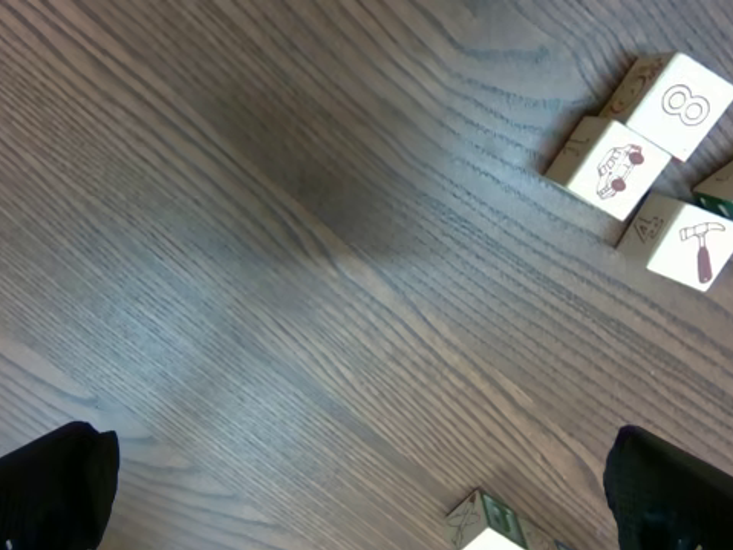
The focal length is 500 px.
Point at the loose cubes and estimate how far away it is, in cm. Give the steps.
Location: (649, 146)
Edge pixels: (567, 139), (646, 192)
Size in the image = sqrt((646 - 567)^2 + (192 - 139)^2) = 95 px
Physical size ≈ 3.9 cm
Distance = focal length * physical size / size in the image = 500 * 3.9 / 95 = 20.5 cm
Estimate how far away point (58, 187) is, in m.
0.238
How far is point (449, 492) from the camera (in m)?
0.292
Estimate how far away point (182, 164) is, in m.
0.232
